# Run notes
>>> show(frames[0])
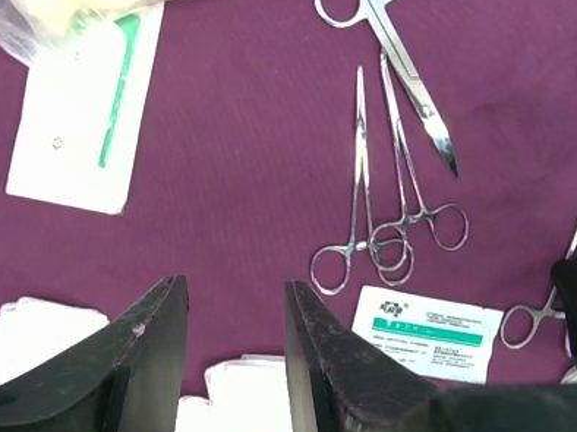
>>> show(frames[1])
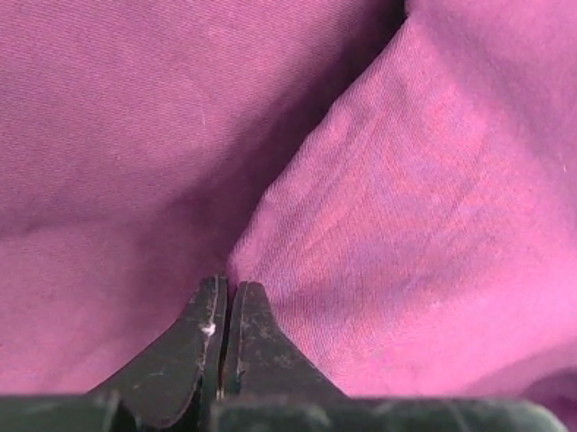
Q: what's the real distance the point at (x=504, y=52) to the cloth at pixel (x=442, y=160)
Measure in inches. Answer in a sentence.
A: The direct distance between the point at (x=504, y=52) and the cloth at pixel (x=442, y=160) works out to 2.2 in.
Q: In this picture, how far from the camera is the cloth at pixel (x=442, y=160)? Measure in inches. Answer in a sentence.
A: The cloth at pixel (x=442, y=160) is at a depth of 6.8 in.
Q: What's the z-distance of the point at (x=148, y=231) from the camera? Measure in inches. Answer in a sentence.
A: In camera coordinates, the point at (x=148, y=231) has a depth of 6.6 in.
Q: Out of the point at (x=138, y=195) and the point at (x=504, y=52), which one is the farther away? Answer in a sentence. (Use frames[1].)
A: Looking at the point at (x=138, y=195) and the point at (x=504, y=52), the one further back is the point at (x=504, y=52).
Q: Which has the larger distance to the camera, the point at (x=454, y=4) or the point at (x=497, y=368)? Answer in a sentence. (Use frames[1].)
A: Seen from the camera, of the point at (x=454, y=4) and the point at (x=497, y=368) the further one is the point at (x=497, y=368).
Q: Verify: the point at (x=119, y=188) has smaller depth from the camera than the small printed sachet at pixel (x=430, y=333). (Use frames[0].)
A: yes
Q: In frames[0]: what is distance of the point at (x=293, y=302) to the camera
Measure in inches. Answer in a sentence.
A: The estimated depth of the point at (x=293, y=302) from the camera is 4.9 in.
